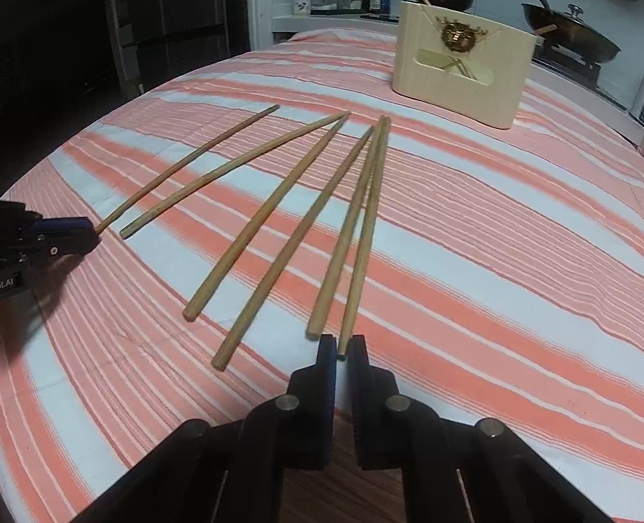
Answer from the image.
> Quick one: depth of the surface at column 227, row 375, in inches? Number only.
4.7
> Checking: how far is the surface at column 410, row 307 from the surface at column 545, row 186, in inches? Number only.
7.5
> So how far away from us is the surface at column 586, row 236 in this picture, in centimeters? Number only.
16.8
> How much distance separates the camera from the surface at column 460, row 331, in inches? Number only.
5.1
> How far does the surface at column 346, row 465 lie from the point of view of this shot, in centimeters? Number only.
9.5
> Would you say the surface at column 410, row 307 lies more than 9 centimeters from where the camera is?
yes
